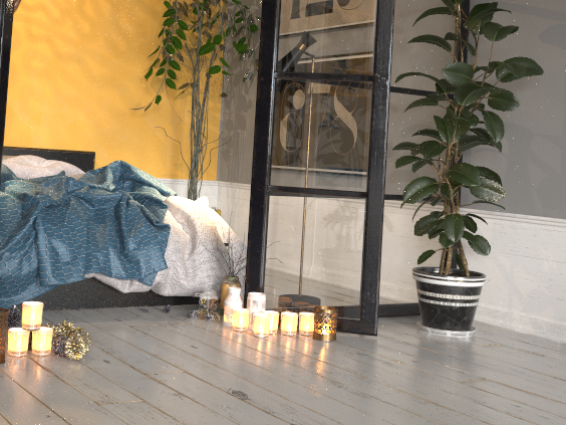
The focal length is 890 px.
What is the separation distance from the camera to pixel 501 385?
3.55m

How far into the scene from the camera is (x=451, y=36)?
4597 millimetres

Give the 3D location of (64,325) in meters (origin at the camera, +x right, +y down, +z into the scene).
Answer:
(-0.87, 0.45, 3.56)

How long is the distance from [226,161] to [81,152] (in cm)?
125

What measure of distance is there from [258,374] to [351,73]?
157 cm

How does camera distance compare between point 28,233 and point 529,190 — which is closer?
point 28,233

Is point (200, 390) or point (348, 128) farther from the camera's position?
point (348, 128)

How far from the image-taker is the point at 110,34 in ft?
21.8

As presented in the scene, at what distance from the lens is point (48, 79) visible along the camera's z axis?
21.0 feet

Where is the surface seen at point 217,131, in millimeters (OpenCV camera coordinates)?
(-540, -667, 7266)

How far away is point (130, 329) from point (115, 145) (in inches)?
117

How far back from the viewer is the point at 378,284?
425cm

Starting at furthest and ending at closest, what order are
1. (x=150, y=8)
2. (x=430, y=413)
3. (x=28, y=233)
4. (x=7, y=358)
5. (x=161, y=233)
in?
(x=150, y=8)
(x=161, y=233)
(x=28, y=233)
(x=7, y=358)
(x=430, y=413)

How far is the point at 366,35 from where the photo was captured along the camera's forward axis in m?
4.22

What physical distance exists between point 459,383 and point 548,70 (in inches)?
75.1

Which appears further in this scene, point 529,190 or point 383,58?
point 529,190

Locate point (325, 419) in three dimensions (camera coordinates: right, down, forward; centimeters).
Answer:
(13, 64, 289)

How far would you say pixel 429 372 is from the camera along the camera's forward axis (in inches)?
144

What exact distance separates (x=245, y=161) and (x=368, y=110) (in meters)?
2.84

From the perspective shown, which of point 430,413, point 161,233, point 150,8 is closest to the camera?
point 430,413

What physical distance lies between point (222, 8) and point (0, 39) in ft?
11.2

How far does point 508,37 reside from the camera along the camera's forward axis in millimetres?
4848

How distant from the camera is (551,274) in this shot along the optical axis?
464cm
